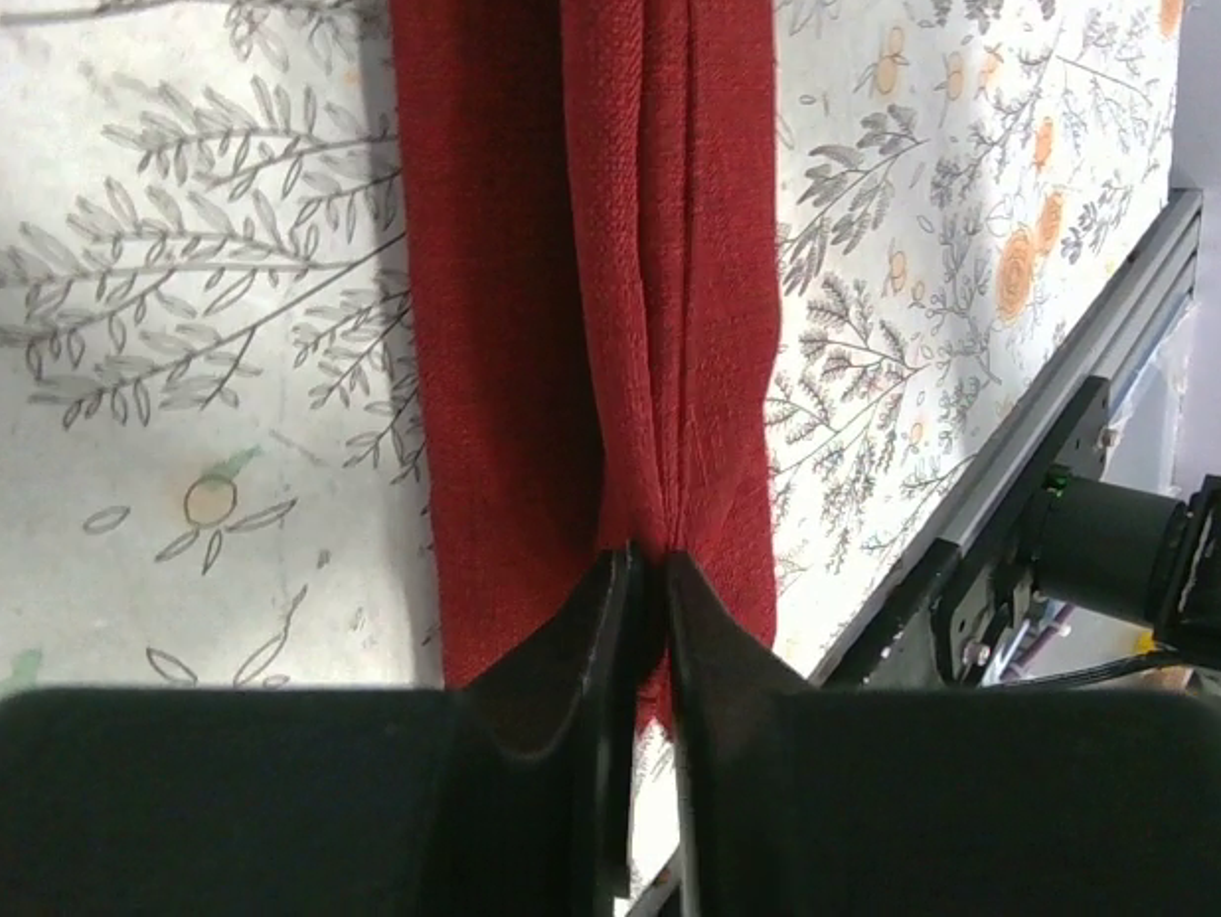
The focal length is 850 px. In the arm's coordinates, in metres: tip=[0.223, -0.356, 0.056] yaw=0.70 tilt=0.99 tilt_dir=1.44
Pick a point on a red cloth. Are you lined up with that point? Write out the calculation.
Red cloth: at (583, 76)
Going straight down, the gripper lands at: (640, 556)
Offset right in the picture: about 0.009 m, after correcting for the viewing angle (in raw pixels, the point is left of the landing spot)
Offset up in the picture: about 0.082 m
Picture right, in the arm's axes = (cos(yaw), sin(yaw)) = (cos(0.70), sin(0.70)) = (0.765, 0.644)
Picture up, in the arm's axes = (-sin(yaw), cos(yaw)) = (-0.644, 0.765)
Move = offset right * picture right + offset up * picture up = 0.009 * (0.765, 0.644) + 0.082 * (-0.644, 0.765) = (-0.046, 0.069) m
Goal = tip + move = (0.223, -0.356) + (-0.046, 0.069) = (0.177, -0.287) m
Length of the move = sqrt((-0.046)^2 + 0.069^2) = 0.083 m
Lined up (within 0.02 m)? 0.083 >= 0.02, so no
